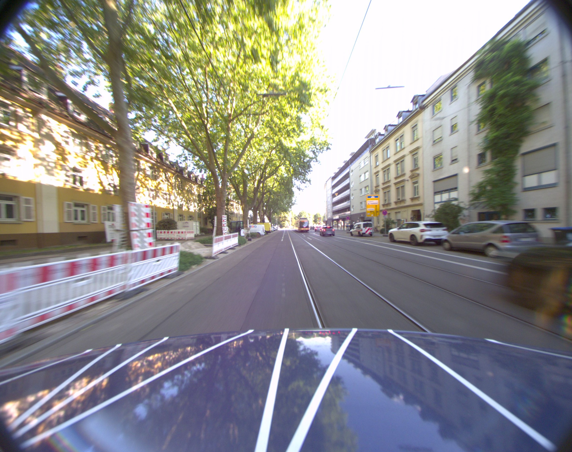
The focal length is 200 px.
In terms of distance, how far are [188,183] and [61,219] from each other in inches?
869

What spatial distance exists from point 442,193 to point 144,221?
24513 mm

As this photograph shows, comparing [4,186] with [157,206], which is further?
[157,206]

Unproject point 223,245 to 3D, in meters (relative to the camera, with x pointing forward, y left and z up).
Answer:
(12.48, 3.93, -1.05)

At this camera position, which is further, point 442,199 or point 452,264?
point 442,199

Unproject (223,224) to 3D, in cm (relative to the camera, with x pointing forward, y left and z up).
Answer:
(1806, 568, 33)

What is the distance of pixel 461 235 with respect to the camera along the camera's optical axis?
33.3 feet

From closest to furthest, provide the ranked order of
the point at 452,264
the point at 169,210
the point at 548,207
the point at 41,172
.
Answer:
1. the point at 452,264
2. the point at 548,207
3. the point at 41,172
4. the point at 169,210

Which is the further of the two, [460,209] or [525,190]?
[460,209]

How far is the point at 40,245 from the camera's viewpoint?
1386 centimetres

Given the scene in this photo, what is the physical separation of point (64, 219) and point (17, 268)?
30.2ft

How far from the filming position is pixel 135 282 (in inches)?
225

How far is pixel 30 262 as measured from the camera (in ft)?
32.1

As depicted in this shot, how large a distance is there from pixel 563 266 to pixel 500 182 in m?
15.1

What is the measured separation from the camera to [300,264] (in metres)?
8.56

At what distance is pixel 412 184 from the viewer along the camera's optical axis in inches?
972

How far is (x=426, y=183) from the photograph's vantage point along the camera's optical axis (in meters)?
22.1

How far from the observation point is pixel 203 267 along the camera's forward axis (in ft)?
29.0

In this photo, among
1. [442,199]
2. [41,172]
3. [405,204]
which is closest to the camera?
[41,172]

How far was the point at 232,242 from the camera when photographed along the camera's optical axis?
14610mm

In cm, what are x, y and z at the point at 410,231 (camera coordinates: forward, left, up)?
(1405, -865, -23)

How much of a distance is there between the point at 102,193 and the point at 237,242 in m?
14.1

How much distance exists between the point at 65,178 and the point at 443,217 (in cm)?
3027
